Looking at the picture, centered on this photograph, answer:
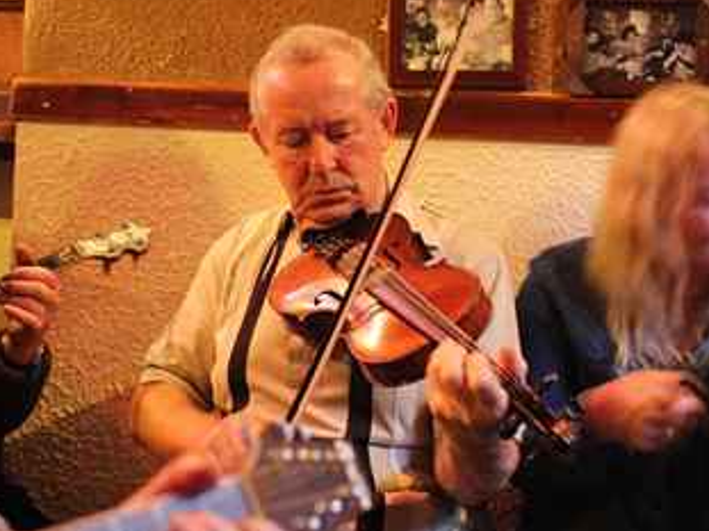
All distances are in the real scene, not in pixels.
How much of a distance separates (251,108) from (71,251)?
43 centimetres

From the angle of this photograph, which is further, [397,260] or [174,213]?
[174,213]

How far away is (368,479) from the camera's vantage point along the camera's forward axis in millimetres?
1859

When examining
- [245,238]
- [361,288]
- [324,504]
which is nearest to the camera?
[324,504]

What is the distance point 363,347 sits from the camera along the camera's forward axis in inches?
71.6

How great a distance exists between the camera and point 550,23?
226 cm

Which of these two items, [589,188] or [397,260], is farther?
[589,188]

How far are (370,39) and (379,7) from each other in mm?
61

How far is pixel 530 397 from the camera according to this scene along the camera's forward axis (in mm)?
1776

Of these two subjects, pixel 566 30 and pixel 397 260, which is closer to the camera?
pixel 397 260

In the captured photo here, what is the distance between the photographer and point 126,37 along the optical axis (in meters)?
2.34

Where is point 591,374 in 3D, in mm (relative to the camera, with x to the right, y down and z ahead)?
(367, 170, 1983)

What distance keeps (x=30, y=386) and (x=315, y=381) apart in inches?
22.3

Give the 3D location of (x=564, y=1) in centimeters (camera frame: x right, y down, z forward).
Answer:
(37, -47, 225)

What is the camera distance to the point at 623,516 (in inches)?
75.8

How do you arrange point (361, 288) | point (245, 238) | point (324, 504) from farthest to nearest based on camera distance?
point (245, 238) > point (361, 288) > point (324, 504)

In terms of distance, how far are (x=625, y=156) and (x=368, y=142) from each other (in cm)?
41

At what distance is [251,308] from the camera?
1999 millimetres

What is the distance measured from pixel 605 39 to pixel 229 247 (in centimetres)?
76

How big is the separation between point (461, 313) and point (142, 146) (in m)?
0.78

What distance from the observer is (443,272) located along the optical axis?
190cm

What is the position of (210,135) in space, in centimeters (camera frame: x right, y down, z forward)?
(-27, -24, 231)

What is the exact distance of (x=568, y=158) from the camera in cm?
225
